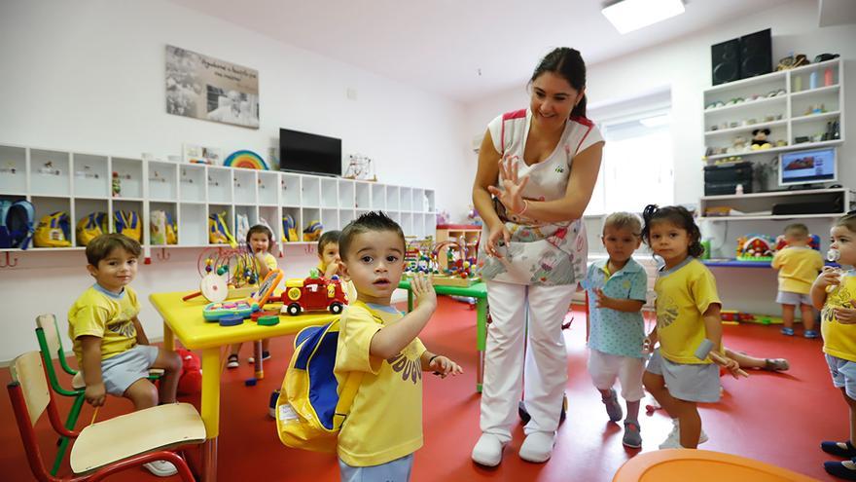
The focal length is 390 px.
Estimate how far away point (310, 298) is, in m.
1.720
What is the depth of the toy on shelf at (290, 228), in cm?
470.7
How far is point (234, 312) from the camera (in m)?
1.537
